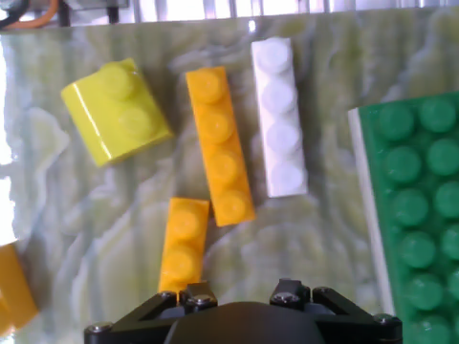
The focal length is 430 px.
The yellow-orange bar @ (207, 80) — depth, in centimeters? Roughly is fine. 33 centimeters
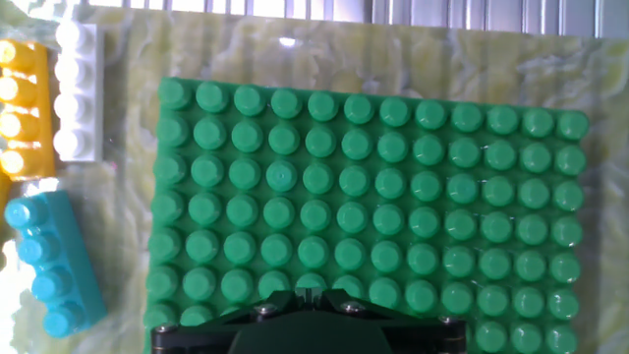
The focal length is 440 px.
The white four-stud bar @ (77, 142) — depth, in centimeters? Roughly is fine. 40 centimeters
